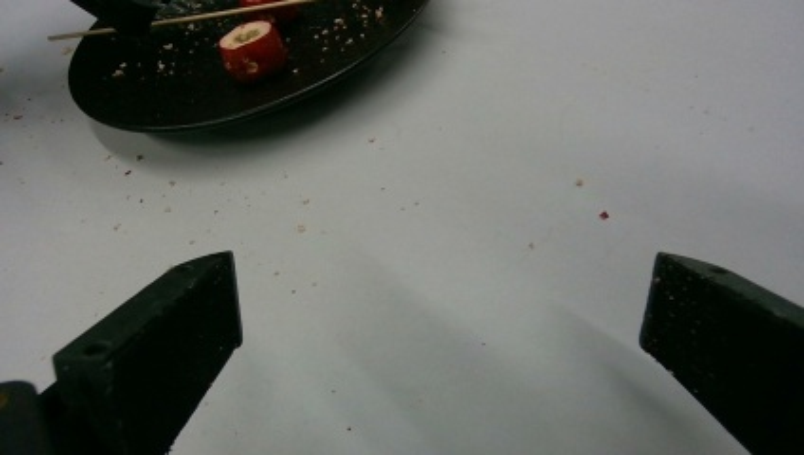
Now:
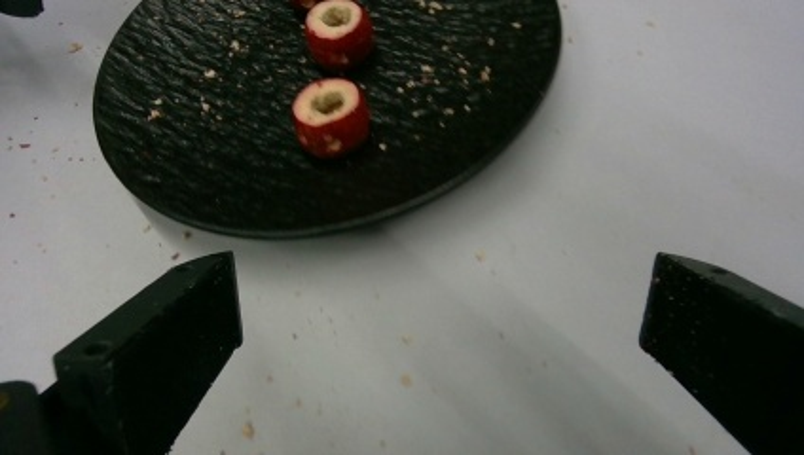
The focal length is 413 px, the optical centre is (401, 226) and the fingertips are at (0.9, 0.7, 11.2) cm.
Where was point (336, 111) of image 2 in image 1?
[252, 38]
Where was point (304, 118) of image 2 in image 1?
[226, 45]
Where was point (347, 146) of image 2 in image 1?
[263, 68]
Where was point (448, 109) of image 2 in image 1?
[349, 39]
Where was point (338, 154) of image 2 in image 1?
[257, 76]
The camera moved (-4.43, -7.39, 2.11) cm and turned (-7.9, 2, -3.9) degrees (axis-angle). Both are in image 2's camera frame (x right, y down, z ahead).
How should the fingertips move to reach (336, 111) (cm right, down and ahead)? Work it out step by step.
Match in image 1: (252, 38)
Lens distortion: small
Without the rotation = (252, 38) rotated by (7.9, -2, 3.9) degrees = (239, -51)
Shift in y = -51 − 111 = -162 px
Pixels from centre = -51 − 226 = -277 px
Depth = (focal length × move down − pixels from centre × move ahead) ÷ shift = (413 × (-7.39) − (-277) × 2.11) ÷ (-162) = (-3052.07 − (-584.47)) ÷ (-162) = -2467.6 ÷ (-162) = 15.2 cm
Right of the camera = (x − centre x) × depth ÷ focal length = (336 − 401) × 15.2 ÷ 413 = -2.4 cm
Down from the camera = (y − centre y) × depth ÷ focal length = (111 − 226) × 15.2 ÷ 413 = -4.2 cm
Offset = (right, down, depth) − fingertips = (-2.4, -4.2, 15.2) − (0.9, 0.7, 11.2) = (-3.3, -4.9, 4.0) cm
Between the fingers? no
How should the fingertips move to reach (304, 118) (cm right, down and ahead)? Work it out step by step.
Match in image 1: (226, 45)
Lens distortion: small
Without the rotation = (226, 45) rotated by (7.9, -2, 3.9) degrees = (210, -45)
Shift in y = -45 − 118 = -163 px
Pixels from centre = -45 − 226 = -271 px
Depth = (focal length × move down − pixels from centre × move ahead) ÷ shift = (413 × (-7.39) − (-271) × 2.11) ÷ (-163) = (-3052.07 − (-571.81)) ÷ (-163) = -2480.26 ÷ (-163) = 15.2 cm
Right of the camera = (x − centre x) × depth ÷ focal length = (304 − 401) × 15.2 ÷ 413 = -3.6 cm
Down from the camera = (y − centre y) × depth ÷ focal length = (118 − 226) × 15.2 ÷ 413 = -4.0 cm
Offset = (right, down, depth) − fingertips = (-3.6, -4.0, 15.2) − (0.9, 0.7, 11.2) = (-4.5, -4.7, 4.0) cm
Between the fingers? no
